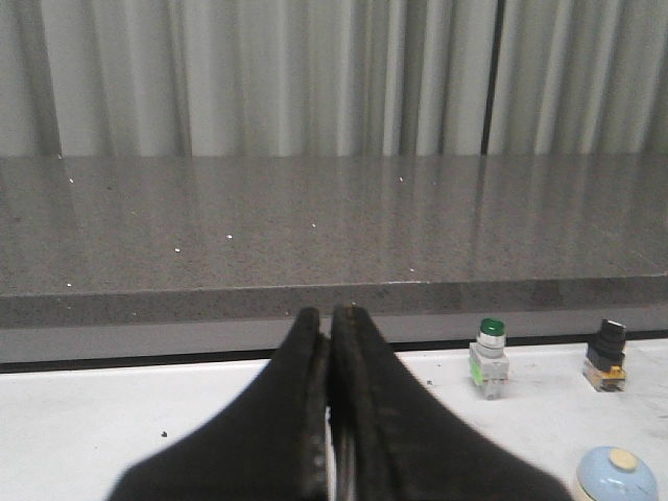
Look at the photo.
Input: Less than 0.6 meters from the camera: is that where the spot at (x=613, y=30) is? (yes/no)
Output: no
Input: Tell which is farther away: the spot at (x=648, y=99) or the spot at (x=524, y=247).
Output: Comparing how far the spot at (x=648, y=99) and the spot at (x=524, y=247) are from the camera, the farther is the spot at (x=648, y=99).
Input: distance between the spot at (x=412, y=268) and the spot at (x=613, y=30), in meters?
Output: The distance separating the spot at (x=412, y=268) and the spot at (x=613, y=30) is roughly 0.88 meters.
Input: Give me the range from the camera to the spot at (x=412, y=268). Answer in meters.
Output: The camera's distance to the spot at (x=412, y=268) comes out to 0.62 meters.
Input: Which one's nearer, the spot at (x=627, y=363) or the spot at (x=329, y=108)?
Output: Looking at the spot at (x=627, y=363) and the spot at (x=329, y=108), the camera sits closer to the spot at (x=627, y=363).
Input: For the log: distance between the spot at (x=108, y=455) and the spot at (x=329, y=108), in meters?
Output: In the real scene, the spot at (x=108, y=455) and the spot at (x=329, y=108) are separated by 0.86 meters, point to point.
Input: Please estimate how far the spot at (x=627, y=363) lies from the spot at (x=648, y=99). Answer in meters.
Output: The Euclidean distance from the spot at (x=627, y=363) to the spot at (x=648, y=99) measures 0.86 meters.
